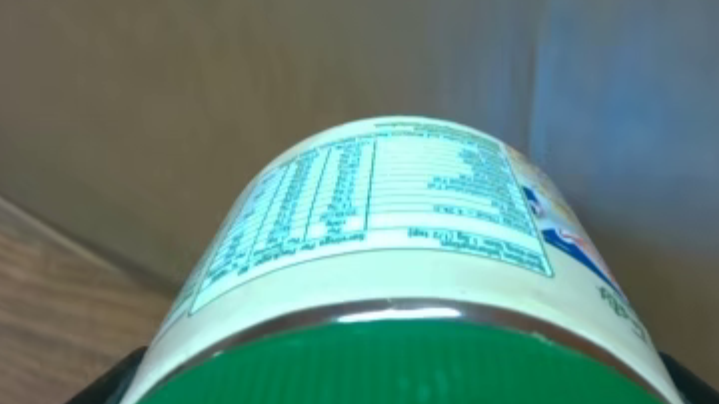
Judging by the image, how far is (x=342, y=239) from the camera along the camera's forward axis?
7.6 cm

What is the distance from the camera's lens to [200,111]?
0.789ft

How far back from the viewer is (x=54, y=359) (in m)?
0.290

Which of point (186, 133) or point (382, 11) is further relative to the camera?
point (186, 133)

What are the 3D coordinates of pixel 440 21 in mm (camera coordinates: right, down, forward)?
(20, -44, 155)

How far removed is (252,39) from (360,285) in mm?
150

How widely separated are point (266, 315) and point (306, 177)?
3.1 cm

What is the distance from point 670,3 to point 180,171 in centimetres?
20.5

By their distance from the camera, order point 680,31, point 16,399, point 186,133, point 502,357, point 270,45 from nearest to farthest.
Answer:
point 502,357
point 680,31
point 270,45
point 186,133
point 16,399

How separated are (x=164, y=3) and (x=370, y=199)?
0.540 ft

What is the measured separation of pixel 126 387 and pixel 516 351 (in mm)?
43

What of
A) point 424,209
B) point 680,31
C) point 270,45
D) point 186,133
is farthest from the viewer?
point 186,133

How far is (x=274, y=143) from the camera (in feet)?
0.736

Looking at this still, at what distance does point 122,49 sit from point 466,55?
0.151 meters

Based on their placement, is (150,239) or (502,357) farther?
(150,239)

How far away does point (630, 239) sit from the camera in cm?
15.9

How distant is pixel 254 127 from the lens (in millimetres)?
226

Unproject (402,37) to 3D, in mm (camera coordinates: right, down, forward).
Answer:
(11, -43, 164)

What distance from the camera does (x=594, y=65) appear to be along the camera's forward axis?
0.138 meters

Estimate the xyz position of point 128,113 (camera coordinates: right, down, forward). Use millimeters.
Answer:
(-95, -37, 274)

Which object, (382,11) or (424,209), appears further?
(382,11)

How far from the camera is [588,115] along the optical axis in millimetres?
147

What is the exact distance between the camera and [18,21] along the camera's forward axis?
0.290m
